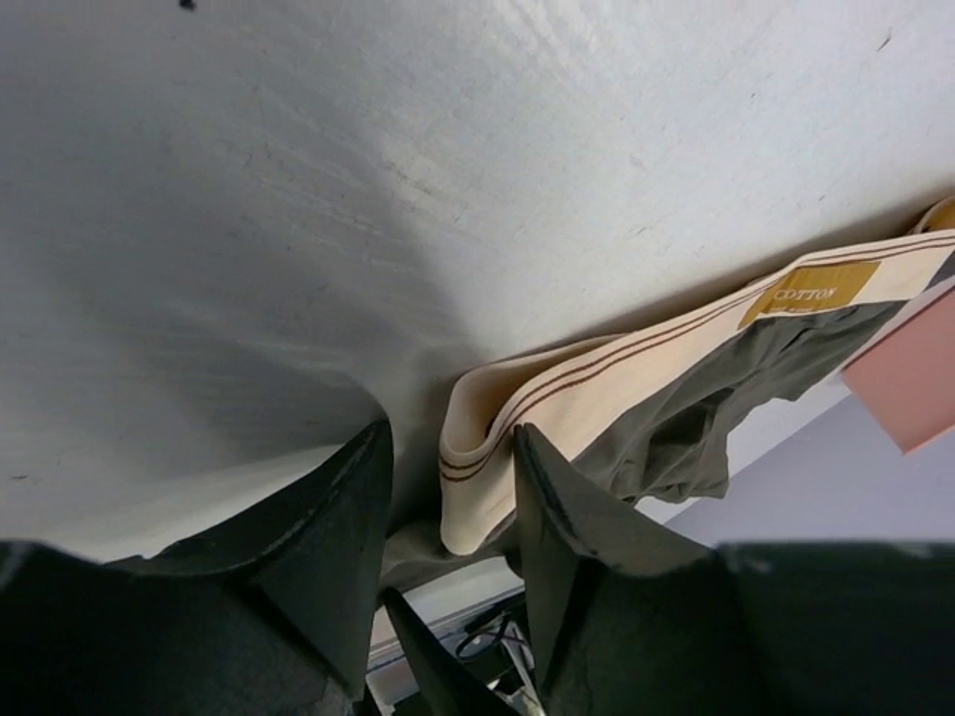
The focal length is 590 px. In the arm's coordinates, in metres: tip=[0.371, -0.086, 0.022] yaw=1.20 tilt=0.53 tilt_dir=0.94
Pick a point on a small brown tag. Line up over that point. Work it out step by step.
Small brown tag: at (813, 290)
Spot straight below the gripper: (453, 428)
Gap right in the image ≈ 0.141 m
Gap up in the image ≈ -0.025 m (as if seen from straight overhead; perspective puts the point's pixel above the landing spot)
Image right, in the arm's axes = (cos(yaw), sin(yaw)) = (cos(1.20), sin(1.20)) = (0.362, 0.932)
Image up, in the arm's axes = (-sin(yaw), cos(yaw)) = (-0.932, 0.362)
Move = gap right × image right + gap up × image up = 0.141 × (0.362, 0.932) + (-0.025) × (-0.932, 0.362) = (0.074, 0.122) m
Goal = tip + move = (0.371, -0.086) + (0.074, 0.122) = (0.445, 0.036) m
Length of the move = √(0.074² + 0.122²) = 0.143 m
Lined up before moving (within 0.02 m)? 0.143 ≥ 0.02, so no
